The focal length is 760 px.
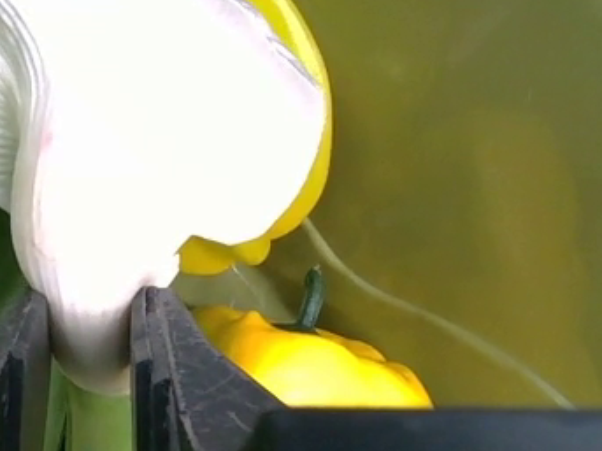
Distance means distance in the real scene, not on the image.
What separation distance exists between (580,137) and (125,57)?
0.287 feet

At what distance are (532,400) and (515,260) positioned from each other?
3.9 cm

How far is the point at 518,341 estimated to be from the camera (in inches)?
8.11

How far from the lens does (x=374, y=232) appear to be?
0.709ft

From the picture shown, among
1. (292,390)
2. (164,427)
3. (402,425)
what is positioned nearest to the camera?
(402,425)

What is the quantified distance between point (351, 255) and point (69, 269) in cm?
11.0

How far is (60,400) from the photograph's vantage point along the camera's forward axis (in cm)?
14.8

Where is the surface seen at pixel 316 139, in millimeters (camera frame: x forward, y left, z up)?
(149, -2, 16)

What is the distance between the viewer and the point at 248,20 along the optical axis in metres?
0.140

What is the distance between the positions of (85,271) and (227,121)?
0.038 metres

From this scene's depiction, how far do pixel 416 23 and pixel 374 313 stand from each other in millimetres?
93

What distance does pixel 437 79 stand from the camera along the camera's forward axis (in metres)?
0.169

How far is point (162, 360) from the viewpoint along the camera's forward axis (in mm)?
100

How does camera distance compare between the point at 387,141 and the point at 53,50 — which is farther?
the point at 387,141

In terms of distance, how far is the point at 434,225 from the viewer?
20.0cm

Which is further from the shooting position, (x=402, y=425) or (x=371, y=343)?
(x=371, y=343)

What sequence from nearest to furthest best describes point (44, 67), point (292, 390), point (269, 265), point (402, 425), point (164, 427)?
point (402, 425)
point (164, 427)
point (44, 67)
point (292, 390)
point (269, 265)

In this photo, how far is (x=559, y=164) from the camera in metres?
0.165

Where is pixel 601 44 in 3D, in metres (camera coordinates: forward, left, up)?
(0.143, -0.050, 0.031)

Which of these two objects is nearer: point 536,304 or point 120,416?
point 120,416

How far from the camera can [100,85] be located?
0.437ft

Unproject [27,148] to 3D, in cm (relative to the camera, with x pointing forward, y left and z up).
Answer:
(13.1, 4.9, 1.4)

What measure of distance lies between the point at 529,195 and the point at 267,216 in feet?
0.202
